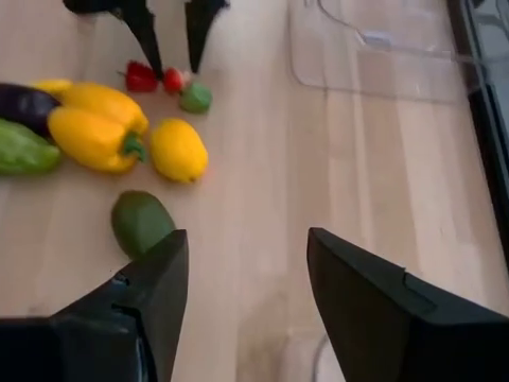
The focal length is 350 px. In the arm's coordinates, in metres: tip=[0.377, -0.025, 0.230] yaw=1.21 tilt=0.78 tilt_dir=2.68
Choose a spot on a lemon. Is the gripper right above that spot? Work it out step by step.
Lemon: pixel (178, 152)
Going straight down, the gripper lands at: (197, 313)
Error right in the image ≈ -0.025 m
Error up in the image ≈ 0.139 m
Image right, in the arm's axes = (cos(yaw), sin(yaw)) = (cos(1.21), sin(1.21)) = (0.353, 0.936)
Image up, in the arm's axes = (-sin(yaw), cos(yaw)) = (-0.936, 0.353)
Move = error right · image right + error up · image up = -0.025 · (0.353, 0.936) + 0.139 · (-0.936, 0.353) = (-0.139, 0.026) m
Goal = tip + move = (0.377, -0.025) + (-0.139, 0.026) = (0.238, 0.001) m
Distance to move = √((-0.139)² + 0.026²) = 0.141 m
Lined up (within 0.02 m)? 0.141 ≥ 0.02, so no
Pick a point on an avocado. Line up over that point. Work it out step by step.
Avocado: pixel (143, 224)
Going straight down, the gripper lands at: (197, 313)
Error right in the image ≈ -0.051 m
Error up in the image ≈ 0.067 m
Image right, in the arm's axes = (cos(yaw), sin(yaw)) = (cos(1.21), sin(1.21)) = (0.353, 0.936)
Image up, in the arm's axes = (-sin(yaw), cos(yaw)) = (-0.936, 0.353)
Move = error right · image right + error up · image up = -0.051 · (0.353, 0.936) + 0.067 · (-0.936, 0.353) = (-0.081, -0.024) m
Goal = tip + move = (0.377, -0.025) + (-0.081, -0.024) = (0.296, -0.049) m
Distance to move = √((-0.081)² + (-0.024)²) = 0.084 m
Lined up already (within 0.02 m)? 0.084 ≥ 0.02, so no
